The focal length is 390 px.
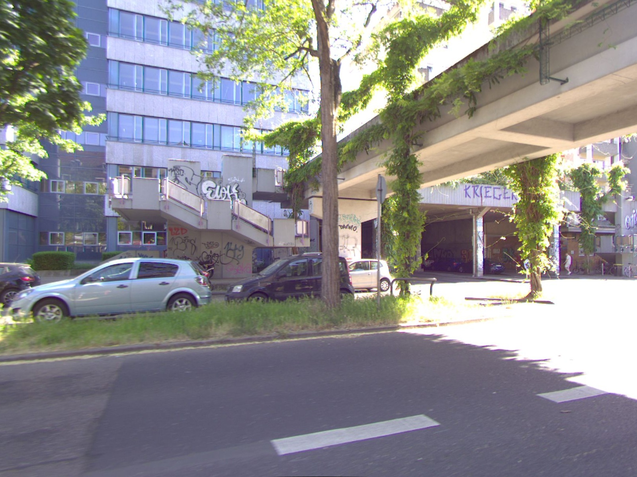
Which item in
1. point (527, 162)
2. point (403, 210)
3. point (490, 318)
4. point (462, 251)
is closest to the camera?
point (490, 318)

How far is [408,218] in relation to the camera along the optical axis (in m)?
11.9

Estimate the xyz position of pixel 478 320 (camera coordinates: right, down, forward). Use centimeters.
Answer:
(365, 178, 885)

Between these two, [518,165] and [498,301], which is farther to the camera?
[518,165]

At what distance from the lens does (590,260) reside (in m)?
36.9

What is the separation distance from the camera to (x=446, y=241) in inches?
1688

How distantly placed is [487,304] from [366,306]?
13.0 feet

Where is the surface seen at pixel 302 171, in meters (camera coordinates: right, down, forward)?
(-0.80, -3.30, 20.08)

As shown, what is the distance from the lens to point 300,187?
2270cm

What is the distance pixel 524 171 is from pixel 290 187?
1224 cm

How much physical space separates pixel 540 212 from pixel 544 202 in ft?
1.35

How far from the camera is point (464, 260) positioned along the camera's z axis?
36.9m

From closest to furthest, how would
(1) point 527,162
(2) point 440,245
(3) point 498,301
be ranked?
(3) point 498,301 → (1) point 527,162 → (2) point 440,245

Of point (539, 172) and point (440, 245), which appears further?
point (440, 245)

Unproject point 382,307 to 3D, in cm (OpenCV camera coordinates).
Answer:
(141, 146, 858)

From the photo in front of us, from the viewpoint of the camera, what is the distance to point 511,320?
342 inches

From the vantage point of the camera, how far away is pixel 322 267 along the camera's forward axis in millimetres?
8507

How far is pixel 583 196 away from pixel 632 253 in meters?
6.34

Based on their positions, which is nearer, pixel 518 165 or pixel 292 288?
pixel 292 288

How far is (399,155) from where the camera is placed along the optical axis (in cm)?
1187

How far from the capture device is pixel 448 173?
16.5 meters

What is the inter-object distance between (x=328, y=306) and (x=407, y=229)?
15.6 feet

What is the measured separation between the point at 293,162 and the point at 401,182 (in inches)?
414
